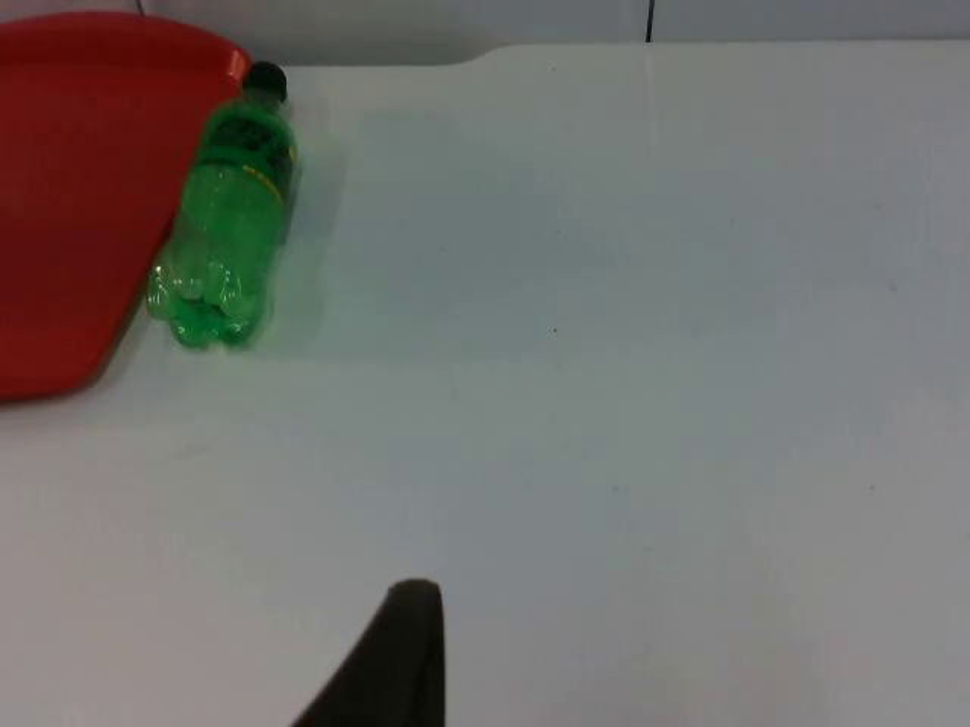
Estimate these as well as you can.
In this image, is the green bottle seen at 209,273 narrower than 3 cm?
no
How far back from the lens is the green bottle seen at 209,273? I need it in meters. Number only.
0.506
